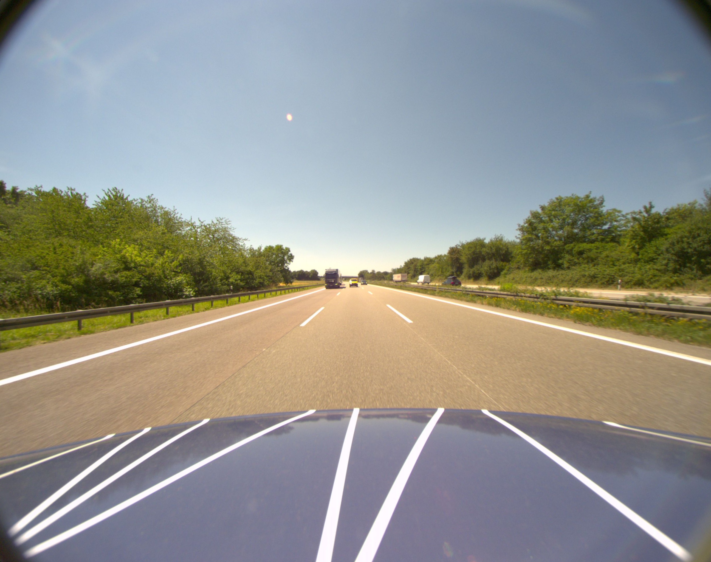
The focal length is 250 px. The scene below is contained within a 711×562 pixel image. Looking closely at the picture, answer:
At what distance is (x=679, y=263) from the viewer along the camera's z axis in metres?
23.7

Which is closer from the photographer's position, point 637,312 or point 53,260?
point 637,312

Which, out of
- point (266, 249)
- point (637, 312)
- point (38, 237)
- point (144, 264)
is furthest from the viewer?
point (266, 249)

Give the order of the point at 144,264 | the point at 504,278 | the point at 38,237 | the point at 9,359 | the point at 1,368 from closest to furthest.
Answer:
the point at 1,368 → the point at 9,359 → the point at 144,264 → the point at 38,237 → the point at 504,278

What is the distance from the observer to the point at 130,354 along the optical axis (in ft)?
20.4

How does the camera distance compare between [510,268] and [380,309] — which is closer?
[380,309]

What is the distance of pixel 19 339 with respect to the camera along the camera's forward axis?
8.34 metres

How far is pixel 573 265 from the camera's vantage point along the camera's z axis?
3621 centimetres

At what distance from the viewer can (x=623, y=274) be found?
28045mm

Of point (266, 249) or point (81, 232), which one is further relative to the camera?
point (266, 249)

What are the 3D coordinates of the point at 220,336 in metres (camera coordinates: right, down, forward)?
(-4.34, 1.66, 7.96)

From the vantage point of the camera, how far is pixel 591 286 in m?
30.8

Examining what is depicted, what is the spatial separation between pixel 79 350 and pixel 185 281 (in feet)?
43.2

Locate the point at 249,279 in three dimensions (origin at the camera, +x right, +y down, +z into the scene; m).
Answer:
(-14.71, -0.54, 34.27)

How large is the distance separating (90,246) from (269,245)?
3917 centimetres

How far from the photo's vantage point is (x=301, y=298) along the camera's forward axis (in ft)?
77.0

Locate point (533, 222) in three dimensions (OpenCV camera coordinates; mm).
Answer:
(30501, -10484, 43116)

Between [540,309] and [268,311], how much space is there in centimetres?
1317

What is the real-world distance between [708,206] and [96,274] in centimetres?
5259

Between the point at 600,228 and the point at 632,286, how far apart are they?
2050 centimetres

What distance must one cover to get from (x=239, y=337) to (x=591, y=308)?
38.3ft

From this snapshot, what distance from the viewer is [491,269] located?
179 ft

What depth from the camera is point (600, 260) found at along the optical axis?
32.8 meters
